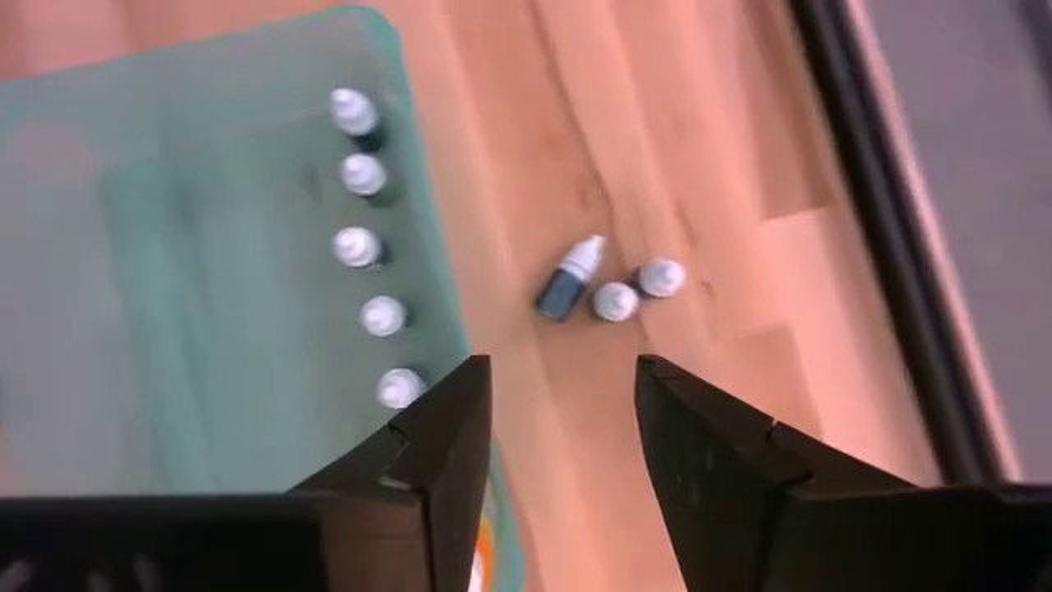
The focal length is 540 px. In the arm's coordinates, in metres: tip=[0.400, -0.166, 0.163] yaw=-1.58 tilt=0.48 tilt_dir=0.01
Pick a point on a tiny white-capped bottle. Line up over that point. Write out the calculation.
Tiny white-capped bottle: at (385, 314)
Spot straight below the gripper: (546, 367)
Offset right in the image: about -0.072 m
Offset up in the image: about 0.023 m
Image right, in the arm's axes = (cos(yaw), sin(yaw)) = (cos(-1.58), sin(-1.58)) = (-0.009, -1.000)
Image up, in the arm's axes = (-sin(yaw), cos(yaw)) = (1.000, -0.009)
Move = offset right * image right + offset up * image up = -0.072 * (-0.009, -1.000) + 0.023 * (1.000, -0.009) = (0.024, 0.072) m
New position = tip + move = (0.400, -0.166) + (0.024, 0.072) = (0.424, -0.094) m
Distance to move = sqrt(0.024^2 + 0.072^2) = 0.076 m
Lined up before the move (within 0.02 m)? 0.076 >= 0.02, so no
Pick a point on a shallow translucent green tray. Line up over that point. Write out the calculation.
Shallow translucent green tray: at (191, 362)
Spot straight below the gripper: (546, 367)
Offset right in the image: about -0.183 m
Offset up in the image: about 0.001 m
Image right, in the arm's axes = (cos(yaw), sin(yaw)) = (cos(-1.58), sin(-1.58)) = (-0.009, -1.000)
Image up, in the arm's axes = (-sin(yaw), cos(yaw)) = (1.000, -0.009)
Move = offset right * image right + offset up * image up = -0.183 * (-0.009, -1.000) + 0.001 * (1.000, -0.009) = (0.003, 0.183) m
New position = tip + move = (0.400, -0.166) + (0.003, 0.183) = (0.403, 0.017) m
Distance to move = sqrt(0.003^2 + 0.183^2) = 0.183 m
Lined up before the move (within 0.02 m)? 0.183 >= 0.02, so no
